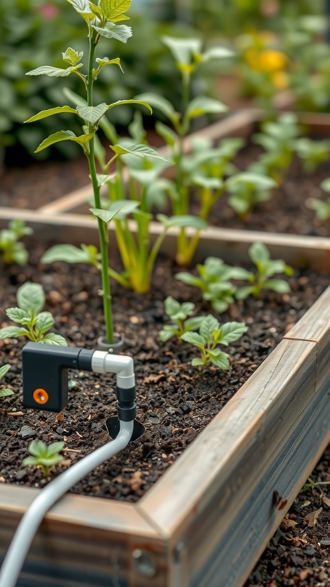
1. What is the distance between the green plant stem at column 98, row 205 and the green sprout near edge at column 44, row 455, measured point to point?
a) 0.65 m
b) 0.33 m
b
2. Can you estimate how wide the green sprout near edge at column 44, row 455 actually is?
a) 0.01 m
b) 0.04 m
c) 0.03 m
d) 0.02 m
b
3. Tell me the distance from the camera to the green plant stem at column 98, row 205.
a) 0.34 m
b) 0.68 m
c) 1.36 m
c
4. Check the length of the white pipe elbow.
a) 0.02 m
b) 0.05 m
b
